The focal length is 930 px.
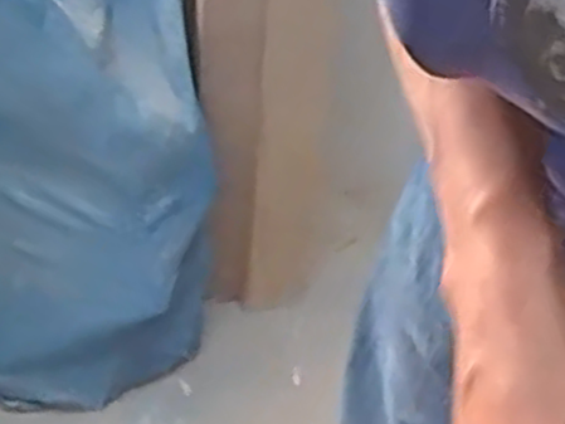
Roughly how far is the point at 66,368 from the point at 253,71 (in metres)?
0.46

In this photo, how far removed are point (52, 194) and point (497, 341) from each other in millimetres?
847

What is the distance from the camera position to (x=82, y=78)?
1070mm

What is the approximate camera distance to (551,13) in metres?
0.24

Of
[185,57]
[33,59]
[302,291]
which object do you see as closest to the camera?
[33,59]

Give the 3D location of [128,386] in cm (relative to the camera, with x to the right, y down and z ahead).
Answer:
(-21.7, 24.5, 130.9)

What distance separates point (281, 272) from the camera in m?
1.43

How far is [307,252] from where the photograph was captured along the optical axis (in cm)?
144.4

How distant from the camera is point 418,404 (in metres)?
0.65

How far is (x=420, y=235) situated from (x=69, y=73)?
589 millimetres

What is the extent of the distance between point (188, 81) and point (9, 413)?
500 millimetres

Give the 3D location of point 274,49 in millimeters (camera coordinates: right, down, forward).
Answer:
(-11, -214, 1224)

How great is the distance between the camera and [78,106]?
1.07 meters

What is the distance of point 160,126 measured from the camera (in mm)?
1150

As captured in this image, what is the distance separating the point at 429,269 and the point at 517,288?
0.27 meters

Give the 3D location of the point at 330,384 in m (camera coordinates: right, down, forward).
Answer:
(0.065, 0.249, 1.403)

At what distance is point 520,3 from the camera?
0.24 metres

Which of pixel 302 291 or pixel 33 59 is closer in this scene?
pixel 33 59

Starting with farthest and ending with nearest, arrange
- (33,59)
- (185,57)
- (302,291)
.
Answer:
1. (302,291)
2. (185,57)
3. (33,59)

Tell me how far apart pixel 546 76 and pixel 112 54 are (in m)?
0.89

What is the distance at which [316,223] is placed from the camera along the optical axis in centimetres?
143.3
